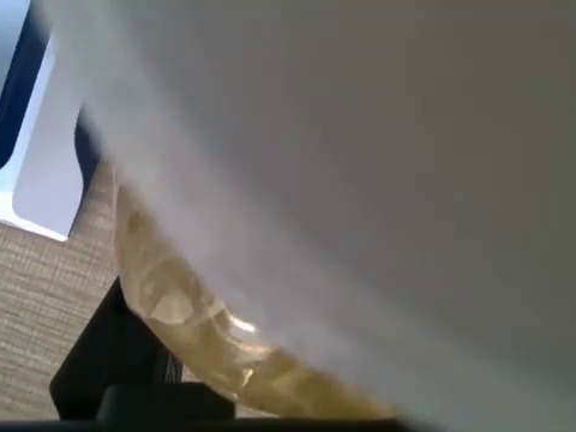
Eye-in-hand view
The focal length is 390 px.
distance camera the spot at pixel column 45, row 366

16.1 centimetres.

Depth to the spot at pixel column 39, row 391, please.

15.9 centimetres.

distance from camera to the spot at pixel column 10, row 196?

13.8 centimetres.

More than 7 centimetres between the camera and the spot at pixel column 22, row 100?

Yes.

